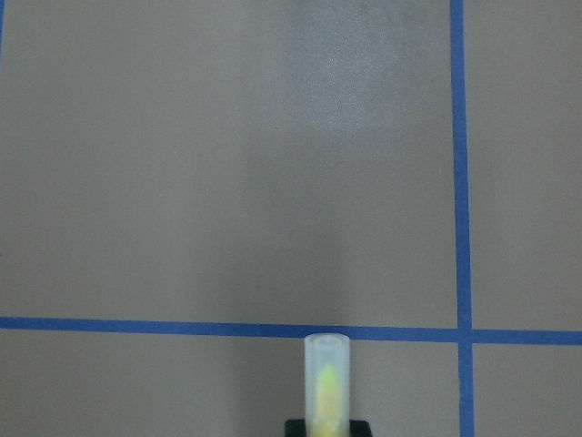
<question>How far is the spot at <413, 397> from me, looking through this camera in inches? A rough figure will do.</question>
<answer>roughly 12 inches</answer>
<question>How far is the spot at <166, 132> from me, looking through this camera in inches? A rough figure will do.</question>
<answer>roughly 14 inches</answer>
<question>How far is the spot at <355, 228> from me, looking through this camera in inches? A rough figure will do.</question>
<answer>roughly 13 inches</answer>
